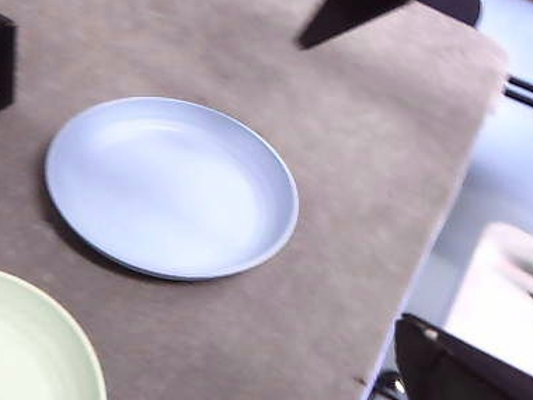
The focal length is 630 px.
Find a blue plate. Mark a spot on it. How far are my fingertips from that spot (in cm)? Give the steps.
Where the fingertips would meet: pixel (182, 338), depth ≈ 13.3 cm
Blue plate: pixel (173, 185), depth ≈ 52.3 cm
Ahead = object depth - fingertip depth = 52.3 - 13.3 = 39.0 cm
Right of the fingertips ≈ -0.8 cm
Down from the fingertips ≈ -4.7 cm
Distance = √(ahead² + right² + down²) = √(39.0² + (-0.8)² + (-4.7)²) = 39.3 cm
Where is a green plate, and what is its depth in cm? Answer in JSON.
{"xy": [18, 399], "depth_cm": 37.0}
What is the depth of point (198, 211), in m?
0.510
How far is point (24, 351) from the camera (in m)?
0.386
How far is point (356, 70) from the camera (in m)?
0.716
